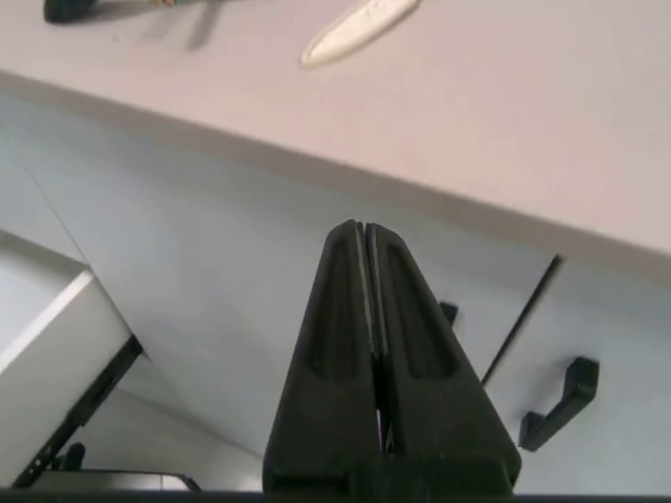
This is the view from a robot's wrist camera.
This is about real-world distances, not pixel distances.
Q: Distance between point (548,429) and point (77,42) please
Roughly is fine.
A: approximately 39 centimeters
Q: What's the range from the camera to point (6,452)? Roughly is fine.
A: approximately 49 centimeters
Q: is point (301,231) behind point (512,239) depth-wise
(Y/N)
A: Y
Q: Point (541,280) and point (77,42): which one is nearer to the camera?
A: point (541,280)
Q: Looking at this photo, what's the depth of point (548,429)? Roughly is fine.
A: approximately 29 centimeters
Q: distance between point (541,280) and point (6,452)? Roughly is fine.
A: approximately 56 centimeters
Q: So how far away from us is point (260,39) in this picture? Roughly is fine.
A: approximately 30 centimeters
